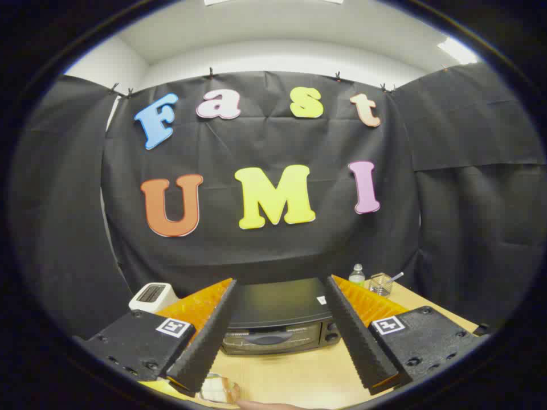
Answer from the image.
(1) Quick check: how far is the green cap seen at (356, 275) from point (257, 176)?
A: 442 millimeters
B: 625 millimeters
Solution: B
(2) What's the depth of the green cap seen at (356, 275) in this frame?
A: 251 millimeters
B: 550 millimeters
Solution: B
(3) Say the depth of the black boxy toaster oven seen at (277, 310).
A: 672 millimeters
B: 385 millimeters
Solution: B
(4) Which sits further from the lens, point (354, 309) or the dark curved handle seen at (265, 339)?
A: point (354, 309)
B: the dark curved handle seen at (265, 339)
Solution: B
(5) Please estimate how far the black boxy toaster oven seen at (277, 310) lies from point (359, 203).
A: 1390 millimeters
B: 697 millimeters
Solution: B
